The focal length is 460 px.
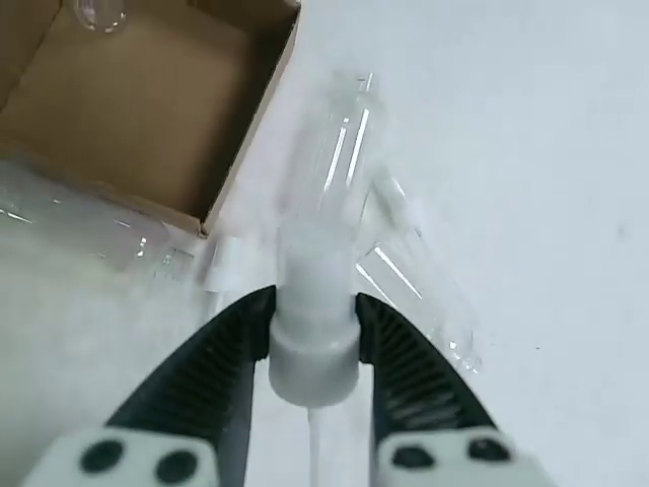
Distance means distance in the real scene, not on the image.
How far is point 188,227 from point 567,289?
28.1 centimetres

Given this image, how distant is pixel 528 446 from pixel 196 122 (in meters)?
0.331

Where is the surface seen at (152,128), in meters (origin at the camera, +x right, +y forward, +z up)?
(-0.124, 0.316, 0.079)

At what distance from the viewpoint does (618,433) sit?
343mm

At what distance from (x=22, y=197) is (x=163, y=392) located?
10.50 inches

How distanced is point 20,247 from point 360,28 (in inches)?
11.10

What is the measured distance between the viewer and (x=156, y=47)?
0.324m

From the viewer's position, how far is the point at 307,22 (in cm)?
34.4

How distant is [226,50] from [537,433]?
35.8 centimetres

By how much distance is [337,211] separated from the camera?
0.326 metres

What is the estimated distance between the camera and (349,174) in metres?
0.330

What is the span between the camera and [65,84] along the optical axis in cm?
30.8

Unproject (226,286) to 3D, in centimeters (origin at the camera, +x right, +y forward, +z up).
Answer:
(-7.2, 30.8, -2.9)

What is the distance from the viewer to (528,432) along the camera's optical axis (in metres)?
0.331

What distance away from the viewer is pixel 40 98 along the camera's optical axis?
0.304 m

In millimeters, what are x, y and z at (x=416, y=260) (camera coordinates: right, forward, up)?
(61, 333, -12)

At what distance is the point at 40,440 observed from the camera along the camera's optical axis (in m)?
0.277

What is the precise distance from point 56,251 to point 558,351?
35.6cm
